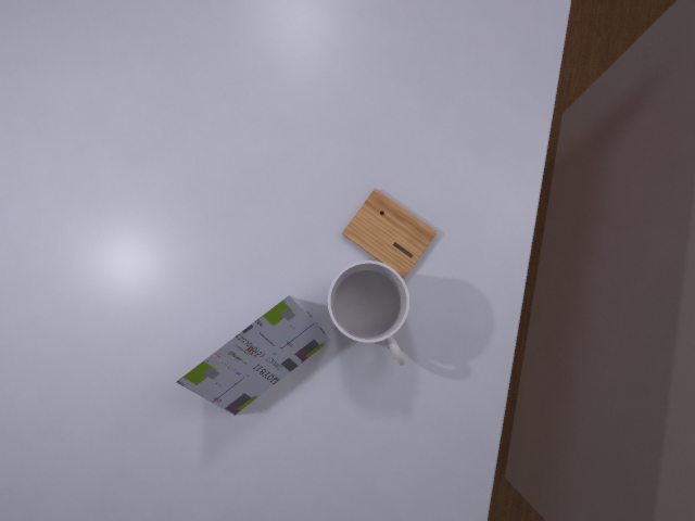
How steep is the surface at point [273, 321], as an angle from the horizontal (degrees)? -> 55
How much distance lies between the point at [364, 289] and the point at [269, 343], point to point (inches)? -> 5.3
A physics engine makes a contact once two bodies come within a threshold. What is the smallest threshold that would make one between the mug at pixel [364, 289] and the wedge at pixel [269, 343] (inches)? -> 0.7
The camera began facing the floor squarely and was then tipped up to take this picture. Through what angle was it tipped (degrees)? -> 7
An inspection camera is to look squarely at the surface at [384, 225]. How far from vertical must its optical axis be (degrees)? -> 0
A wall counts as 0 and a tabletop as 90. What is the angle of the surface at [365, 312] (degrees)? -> 90
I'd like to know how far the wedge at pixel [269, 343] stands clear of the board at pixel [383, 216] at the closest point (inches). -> 3.8
